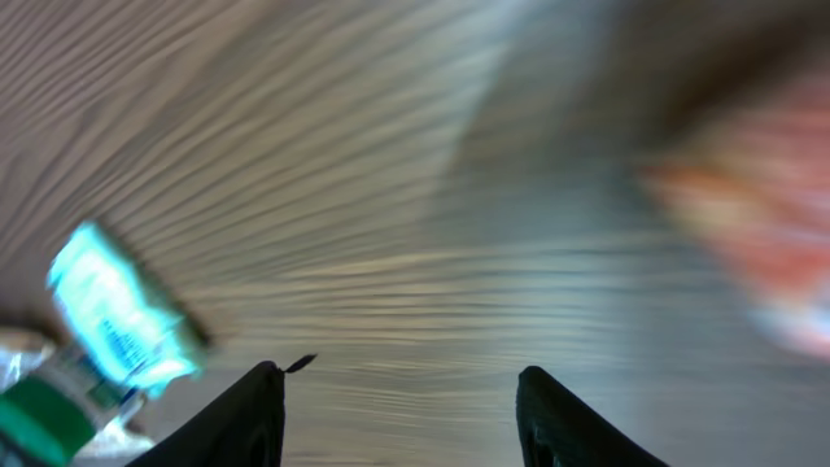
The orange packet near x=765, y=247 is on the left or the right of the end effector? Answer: Right.
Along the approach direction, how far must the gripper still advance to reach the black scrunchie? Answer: Can't see any black scrunchie.
